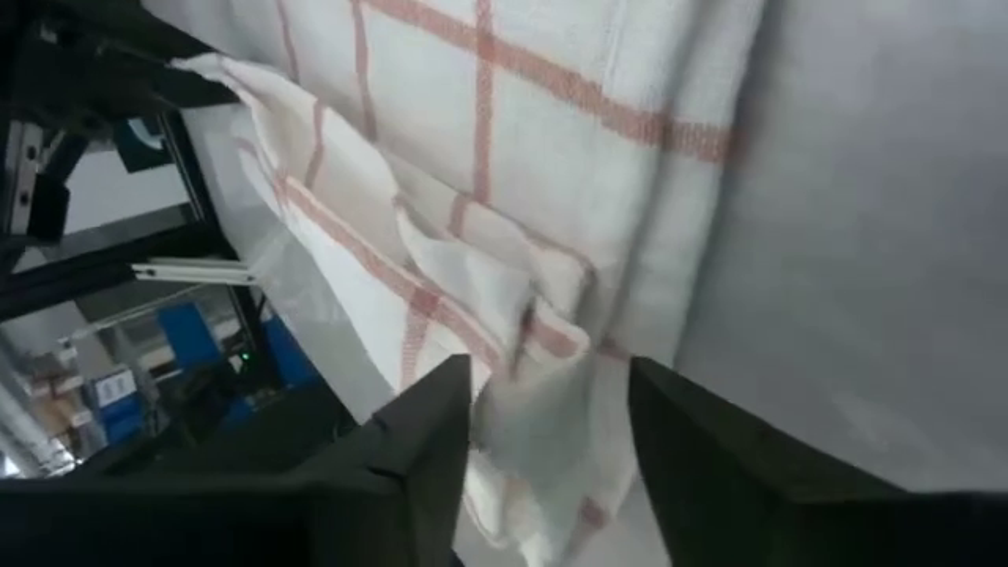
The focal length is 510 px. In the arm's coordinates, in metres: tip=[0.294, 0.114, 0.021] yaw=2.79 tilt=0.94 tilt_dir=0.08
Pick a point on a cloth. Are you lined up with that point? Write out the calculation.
Cloth: at (481, 140)
Going straight down, the gripper lands at: (645, 312)
Error right in the picture: about -0.063 m
Error up in the picture: about 0.022 m
Picture right, in the arm's axes = (cos(yaw), sin(yaw)) = (cos(2.79), sin(2.79)) = (-0.939, 0.344)
Picture up, in the arm's axes = (-sin(yaw), cos(yaw)) = (-0.344, -0.939)
Move = error right * picture right + error up * picture up = -0.063 * (-0.939, 0.344) + 0.022 * (-0.344, -0.939) = (0.052, -0.042) m
New position = tip + move = (0.294, 0.114) + (0.052, -0.042) = (0.346, 0.072) m
Length of the move = sqrt(0.052^2 + (-0.042)^2) = 0.067 m
Lined up (within 0.02 m)? 0.067 >= 0.02, so no
